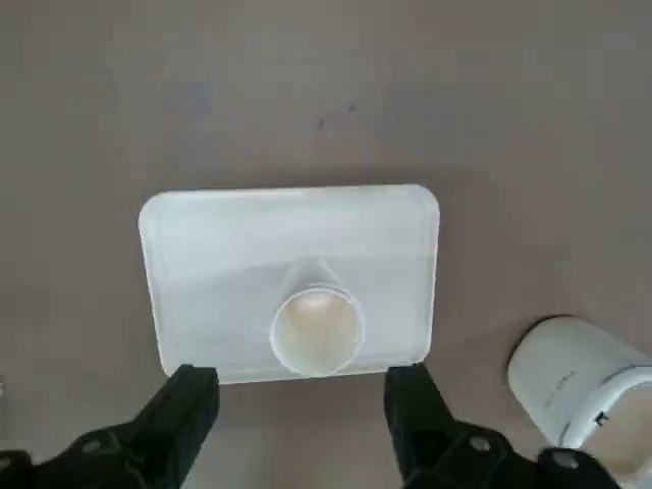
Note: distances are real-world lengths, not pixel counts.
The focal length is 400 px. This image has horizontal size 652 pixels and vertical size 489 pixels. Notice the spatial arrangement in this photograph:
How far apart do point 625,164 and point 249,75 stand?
1.345 feet

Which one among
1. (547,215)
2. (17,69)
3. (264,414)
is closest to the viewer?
(17,69)

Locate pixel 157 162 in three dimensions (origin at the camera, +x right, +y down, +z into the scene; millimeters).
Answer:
(-167, -84, 381)

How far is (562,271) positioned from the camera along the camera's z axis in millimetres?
456

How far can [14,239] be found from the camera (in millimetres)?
389

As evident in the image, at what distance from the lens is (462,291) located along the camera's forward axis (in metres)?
0.451

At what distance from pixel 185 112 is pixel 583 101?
0.401m

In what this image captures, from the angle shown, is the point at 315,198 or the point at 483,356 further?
the point at 483,356

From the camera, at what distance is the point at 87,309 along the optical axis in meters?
0.414

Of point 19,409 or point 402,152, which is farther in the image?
point 19,409

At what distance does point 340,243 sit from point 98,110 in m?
0.265

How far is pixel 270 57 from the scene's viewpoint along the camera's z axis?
0.366m

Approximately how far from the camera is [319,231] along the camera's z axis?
41.2 cm

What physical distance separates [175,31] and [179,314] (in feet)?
0.908

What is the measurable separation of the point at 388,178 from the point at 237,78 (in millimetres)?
175

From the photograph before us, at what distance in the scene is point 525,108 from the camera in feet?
1.315

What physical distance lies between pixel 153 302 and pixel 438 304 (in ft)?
1.029

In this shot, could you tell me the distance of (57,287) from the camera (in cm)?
40.6

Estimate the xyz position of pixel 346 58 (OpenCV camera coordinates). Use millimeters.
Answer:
(17, -181, 373)

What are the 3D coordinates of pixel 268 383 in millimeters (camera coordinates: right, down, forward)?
(-71, 157, 459)

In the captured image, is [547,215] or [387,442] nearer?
[547,215]

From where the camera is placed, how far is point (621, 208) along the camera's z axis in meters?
0.442

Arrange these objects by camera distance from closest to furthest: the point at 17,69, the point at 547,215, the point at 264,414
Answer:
the point at 17,69 < the point at 547,215 < the point at 264,414
